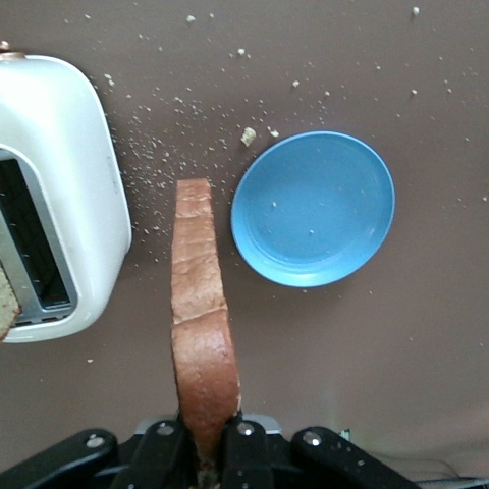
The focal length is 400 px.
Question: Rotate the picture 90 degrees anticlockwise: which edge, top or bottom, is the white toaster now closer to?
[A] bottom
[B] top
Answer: [A]

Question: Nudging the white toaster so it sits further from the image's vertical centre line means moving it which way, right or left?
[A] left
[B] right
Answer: [A]

